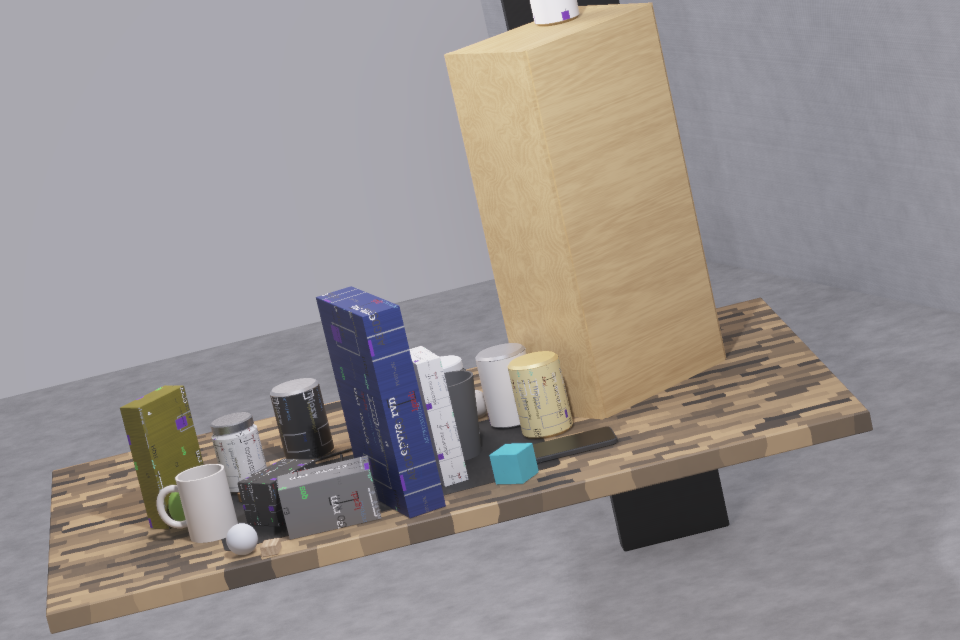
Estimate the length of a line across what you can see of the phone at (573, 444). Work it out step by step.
Real size ≈ 11.3 cm
Edges: (535, 454), (614, 434)
Size in the image = √((614 - 535)² + (454 - 434)²) = 81 px
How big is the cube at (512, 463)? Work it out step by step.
Real size ≈ 6.0 cm
Edges: (492, 468), (535, 459)
Size in the image = √((535 - 492)² + (468 - 459)²) = 44 px
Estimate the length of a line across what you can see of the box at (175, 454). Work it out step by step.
Real size ≈ 10.0 cm
Edges: (134, 465), (199, 449)
Size in the image = √((199 - 134)² + (465 - 449)²) = 67 px
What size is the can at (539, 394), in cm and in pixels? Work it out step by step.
Real size ≈ 12.4 cm
Edges: (531, 353), (549, 437)
Size in the image = √((549 - 531)² + (437 - 353)²) = 86 px
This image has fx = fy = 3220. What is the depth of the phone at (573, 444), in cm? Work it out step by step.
Depth = focal length · real size / size in the image = 3220 · 11.3 / 81 = 449.2 cm
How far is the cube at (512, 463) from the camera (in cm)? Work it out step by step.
Depth = focal length · real size / size in the image = 3220 · 6.0 / 44 = 439.1 cm
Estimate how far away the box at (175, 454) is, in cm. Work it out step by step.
Depth = focal length · real size / size in the image = 3220 · 10.0 / 67 = 480.6 cm
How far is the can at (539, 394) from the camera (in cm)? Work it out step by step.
Depth = focal length · real size / size in the image = 3220 · 12.4 / 86 = 464.3 cm
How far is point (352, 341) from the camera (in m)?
4.35
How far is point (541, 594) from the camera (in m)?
6.43
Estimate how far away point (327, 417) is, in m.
4.94
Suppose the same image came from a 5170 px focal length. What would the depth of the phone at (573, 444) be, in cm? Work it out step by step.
Depth = focal length · real size / size in the image = 5170 · 11.3 / 81 = 721.2 cm
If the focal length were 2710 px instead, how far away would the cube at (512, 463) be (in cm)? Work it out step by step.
Depth = focal length · real size / size in the image = 2710 · 6.0 / 44 = 369.5 cm
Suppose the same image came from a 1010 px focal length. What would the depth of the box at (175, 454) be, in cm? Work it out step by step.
Depth = focal length · real size / size in the image = 1010 · 10.0 / 67 = 150.7 cm
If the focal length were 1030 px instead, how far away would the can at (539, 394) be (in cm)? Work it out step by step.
Depth = focal length · real size / size in the image = 1030 · 12.4 / 86 = 148.5 cm
